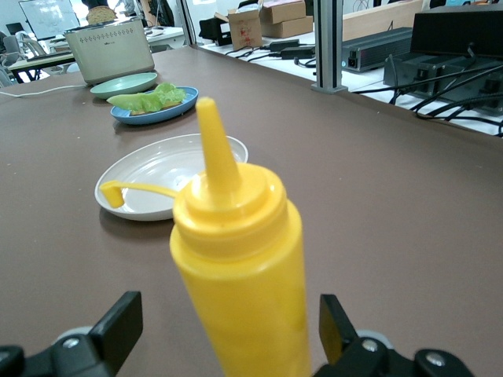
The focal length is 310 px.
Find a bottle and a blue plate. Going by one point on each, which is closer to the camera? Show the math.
Bottle: at (236, 239), depth: about 9.0 cm
Blue plate: at (122, 115), depth: about 63.6 cm
Depths: 9.0 < 63.6
Closer to the camera: bottle
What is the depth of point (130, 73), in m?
1.069
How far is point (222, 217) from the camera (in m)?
0.091
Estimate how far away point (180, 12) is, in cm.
148.4
